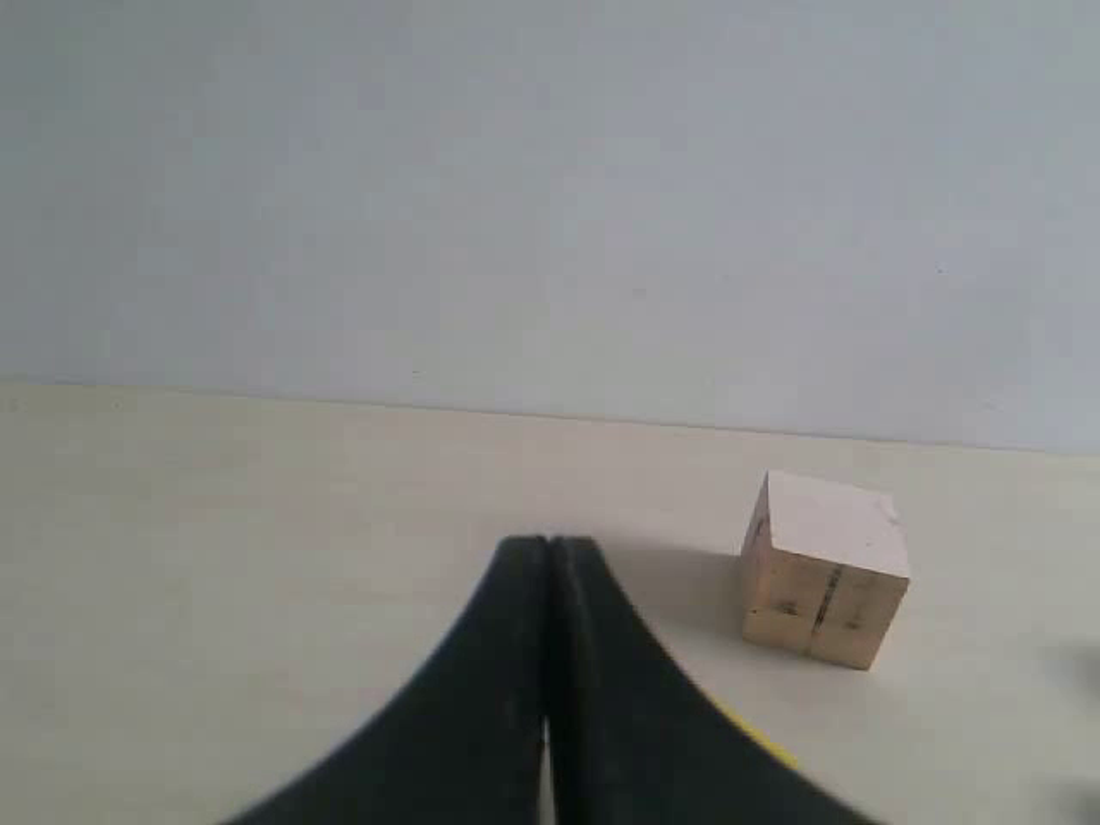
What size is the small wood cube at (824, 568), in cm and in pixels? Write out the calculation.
Actual size ≈ 10.8 cm
Opposite edges: (803, 652), (846, 484)
Size in the image = √((846 - 803)² + (652 - 484)²) = 173 px
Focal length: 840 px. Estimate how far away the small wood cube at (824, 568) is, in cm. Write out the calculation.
Distance from the camera = focal length · actual size / size in the image = 840 · 10.8 / 173 = 52.4 cm
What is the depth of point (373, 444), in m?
0.652
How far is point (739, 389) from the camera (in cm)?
71.5
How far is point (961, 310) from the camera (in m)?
0.685
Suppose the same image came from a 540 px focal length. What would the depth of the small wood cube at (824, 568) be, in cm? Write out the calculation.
Distance from the camera = focal length · actual size / size in the image = 540 · 10.8 / 173 = 33.7 cm
